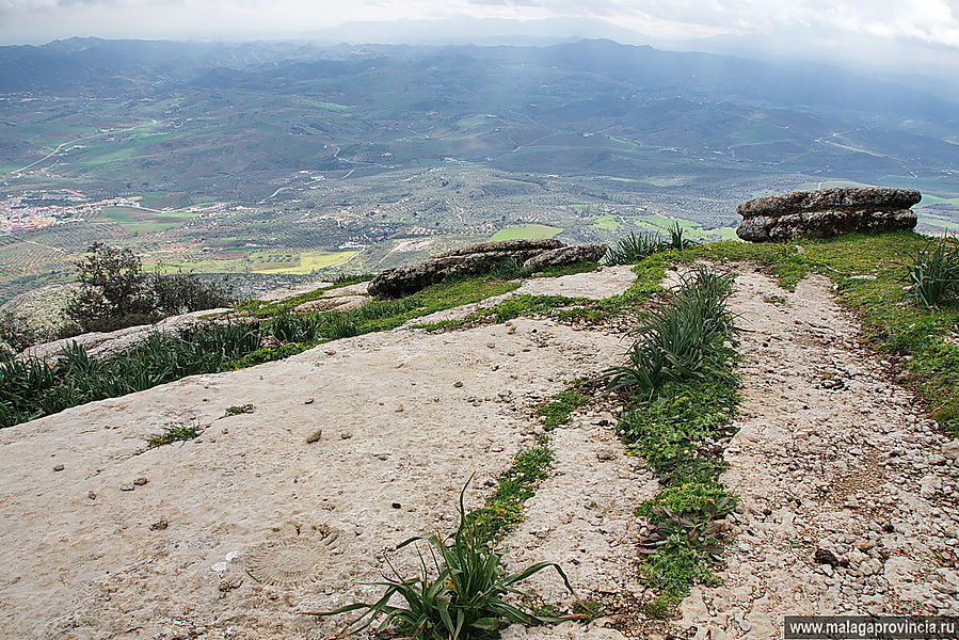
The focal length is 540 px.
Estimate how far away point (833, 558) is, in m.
4.148
